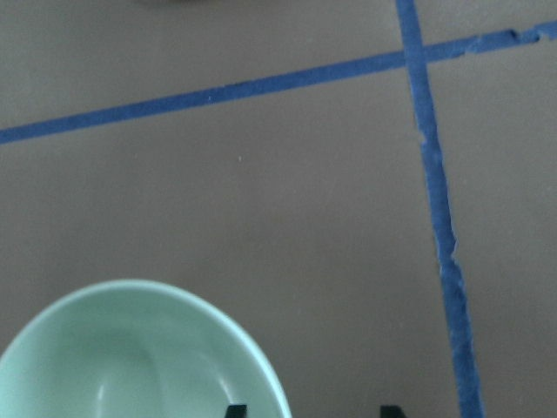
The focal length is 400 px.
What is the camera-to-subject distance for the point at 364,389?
0.597 feet

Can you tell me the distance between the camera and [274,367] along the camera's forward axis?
19.3 cm

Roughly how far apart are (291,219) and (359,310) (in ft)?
0.180

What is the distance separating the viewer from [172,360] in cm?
19.7

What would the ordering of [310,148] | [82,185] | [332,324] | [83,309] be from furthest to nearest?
[82,185], [310,148], [332,324], [83,309]

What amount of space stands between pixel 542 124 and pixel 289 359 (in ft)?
0.534

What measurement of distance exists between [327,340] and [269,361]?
30 millimetres

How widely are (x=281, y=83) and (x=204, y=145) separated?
5.5 centimetres

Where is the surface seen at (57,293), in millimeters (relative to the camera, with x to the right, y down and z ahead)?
(-125, 49, 227)

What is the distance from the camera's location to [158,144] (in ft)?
0.761

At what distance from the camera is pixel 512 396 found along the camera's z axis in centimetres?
16.9

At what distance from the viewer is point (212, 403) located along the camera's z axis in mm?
190

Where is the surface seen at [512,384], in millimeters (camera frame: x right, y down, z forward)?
(99, 75, 170)

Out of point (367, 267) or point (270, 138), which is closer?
point (367, 267)

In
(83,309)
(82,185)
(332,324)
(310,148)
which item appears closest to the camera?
(83,309)

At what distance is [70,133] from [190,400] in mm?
171

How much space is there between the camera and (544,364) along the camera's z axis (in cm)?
16.9

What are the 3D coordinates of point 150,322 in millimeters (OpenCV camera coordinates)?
(-60, 54, 188)

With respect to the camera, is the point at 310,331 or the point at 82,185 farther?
the point at 82,185

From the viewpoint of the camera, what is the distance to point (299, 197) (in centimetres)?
20.7

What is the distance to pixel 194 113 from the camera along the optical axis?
231 mm
